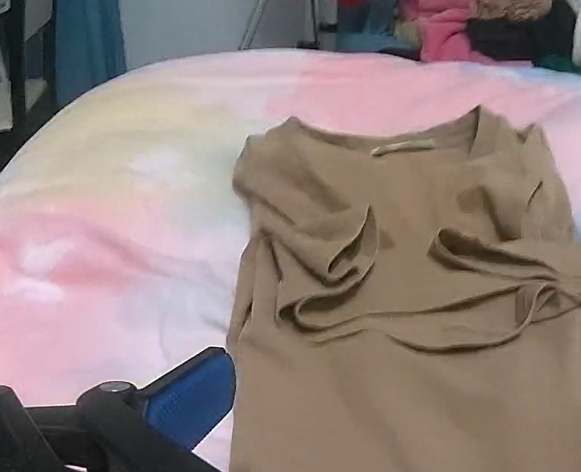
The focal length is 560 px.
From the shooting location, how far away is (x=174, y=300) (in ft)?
1.193

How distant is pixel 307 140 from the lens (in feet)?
1.489

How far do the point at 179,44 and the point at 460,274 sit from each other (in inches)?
65.00

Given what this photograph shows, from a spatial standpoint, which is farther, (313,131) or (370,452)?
(313,131)

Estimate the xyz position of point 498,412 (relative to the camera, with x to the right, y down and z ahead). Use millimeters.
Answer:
(105, 93, 264)

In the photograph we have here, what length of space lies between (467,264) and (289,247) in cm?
11.8

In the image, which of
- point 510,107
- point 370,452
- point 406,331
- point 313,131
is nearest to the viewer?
point 370,452

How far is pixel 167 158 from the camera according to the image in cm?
50.7

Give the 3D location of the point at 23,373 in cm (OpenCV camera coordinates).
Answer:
(-16.9, 8.4, 30.9)

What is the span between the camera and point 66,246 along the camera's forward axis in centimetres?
40.2

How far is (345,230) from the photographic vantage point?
1.149 ft

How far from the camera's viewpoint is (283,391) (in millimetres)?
298

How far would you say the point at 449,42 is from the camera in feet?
4.316

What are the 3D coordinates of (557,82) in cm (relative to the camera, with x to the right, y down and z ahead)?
(35.5, -21.1, 66.9)

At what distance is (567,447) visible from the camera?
23.8 centimetres

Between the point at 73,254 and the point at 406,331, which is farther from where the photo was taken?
the point at 73,254

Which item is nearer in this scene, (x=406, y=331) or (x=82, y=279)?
(x=406, y=331)

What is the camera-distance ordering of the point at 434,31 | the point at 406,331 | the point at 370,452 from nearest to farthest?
the point at 370,452 < the point at 406,331 < the point at 434,31

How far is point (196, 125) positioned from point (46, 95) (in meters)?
1.179

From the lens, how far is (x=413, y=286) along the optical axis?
34.5 centimetres

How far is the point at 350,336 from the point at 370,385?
0.038 meters

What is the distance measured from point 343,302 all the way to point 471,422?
0.356 ft

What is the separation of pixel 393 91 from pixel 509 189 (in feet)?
0.895
